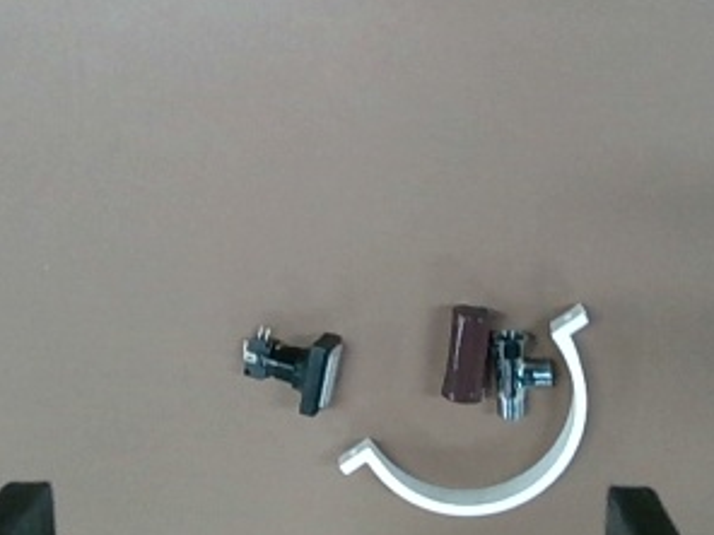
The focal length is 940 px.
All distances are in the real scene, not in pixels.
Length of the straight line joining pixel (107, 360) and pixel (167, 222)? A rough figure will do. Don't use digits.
Eleven centimetres

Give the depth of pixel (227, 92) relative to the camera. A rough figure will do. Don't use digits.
Sixty-two centimetres

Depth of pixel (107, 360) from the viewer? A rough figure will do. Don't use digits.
Sixty-seven centimetres

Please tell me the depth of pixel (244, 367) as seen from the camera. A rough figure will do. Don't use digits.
Sixty-five centimetres

